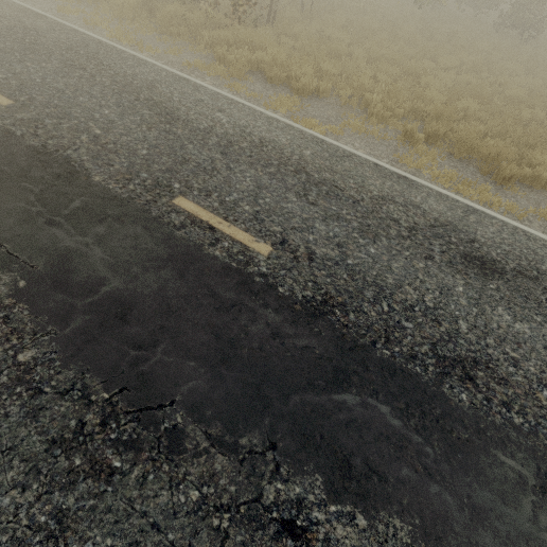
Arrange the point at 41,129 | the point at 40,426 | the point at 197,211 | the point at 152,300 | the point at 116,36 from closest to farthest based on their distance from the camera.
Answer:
the point at 40,426 < the point at 152,300 < the point at 197,211 < the point at 41,129 < the point at 116,36

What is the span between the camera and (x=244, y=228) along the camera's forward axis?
4.39 meters

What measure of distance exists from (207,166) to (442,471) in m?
4.68

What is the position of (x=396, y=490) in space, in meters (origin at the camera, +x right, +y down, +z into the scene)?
(0.98, 1.71, 2.77)

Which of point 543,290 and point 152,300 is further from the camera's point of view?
point 543,290

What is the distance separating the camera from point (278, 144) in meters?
6.12

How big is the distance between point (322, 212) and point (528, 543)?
3909 millimetres

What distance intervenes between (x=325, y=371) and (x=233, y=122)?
16.7 ft

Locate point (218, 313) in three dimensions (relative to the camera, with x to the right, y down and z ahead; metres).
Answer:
(-0.56, 0.40, 3.51)

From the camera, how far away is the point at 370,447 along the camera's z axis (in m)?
2.93

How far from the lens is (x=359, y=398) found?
319 cm

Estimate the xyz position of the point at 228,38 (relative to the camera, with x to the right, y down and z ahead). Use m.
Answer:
(-1.26, -6.57, 9.21)

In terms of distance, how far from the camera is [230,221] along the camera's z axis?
14.6ft

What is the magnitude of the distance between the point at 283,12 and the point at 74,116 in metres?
10.6

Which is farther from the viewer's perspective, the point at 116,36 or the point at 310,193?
the point at 116,36

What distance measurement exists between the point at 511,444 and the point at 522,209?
17.0 ft

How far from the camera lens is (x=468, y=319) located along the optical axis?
13.4 ft

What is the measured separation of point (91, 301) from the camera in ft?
11.0

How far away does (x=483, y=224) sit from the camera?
565cm

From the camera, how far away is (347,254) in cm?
443

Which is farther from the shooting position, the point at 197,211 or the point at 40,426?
the point at 197,211

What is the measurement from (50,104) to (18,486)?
5670 millimetres

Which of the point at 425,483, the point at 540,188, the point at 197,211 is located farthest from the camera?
the point at 540,188
